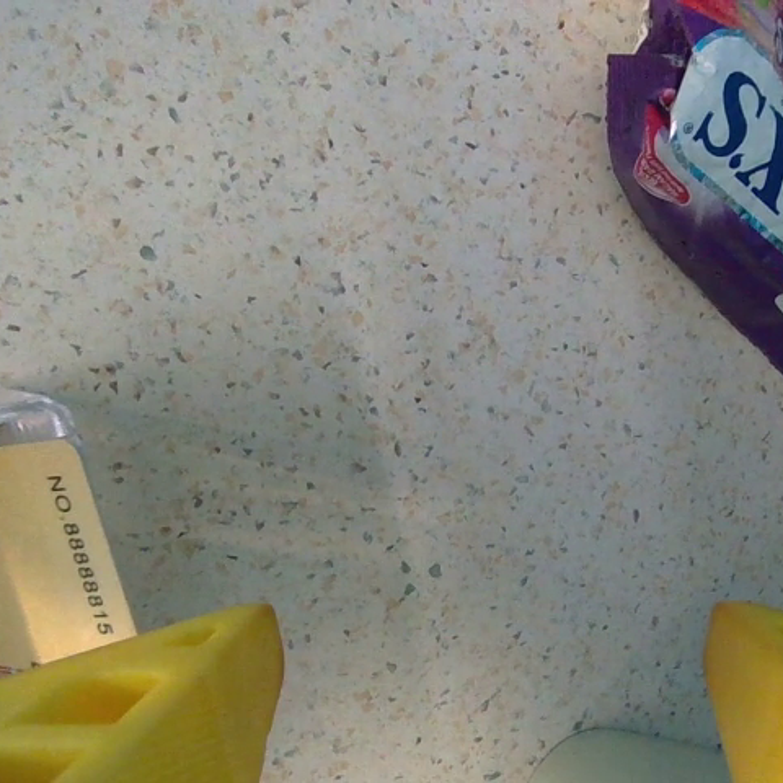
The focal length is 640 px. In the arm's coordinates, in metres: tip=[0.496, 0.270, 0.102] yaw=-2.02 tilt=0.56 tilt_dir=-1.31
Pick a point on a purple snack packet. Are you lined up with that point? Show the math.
Purple snack packet: pixel (769, 118)
Where the gripper would land: (352, 499)
Gap right in the picture: about 0.097 m
Gap up in the picture: about 0.097 m
Picture right, in the arm's axes = (cos(yaw), sin(yaw)) = (cos(-2.02), sin(-2.02)) = (-0.434, -0.901)
Picture up, in the arm's axes = (-sin(yaw), cos(yaw)) = (0.901, -0.434)
Move = gap right * picture right + gap up * picture up = 0.097 * (-0.434, -0.901) + 0.097 * (0.901, -0.434) = (0.045, -0.129) m
Target = tip + move = (0.496, 0.270) + (0.045, -0.129) = (0.541, 0.141) m
Distance to move = sqrt(0.045^2 + (-0.129)^2) = 0.137 m
Lined up (within 0.02 m)? 0.137 >= 0.02, so no
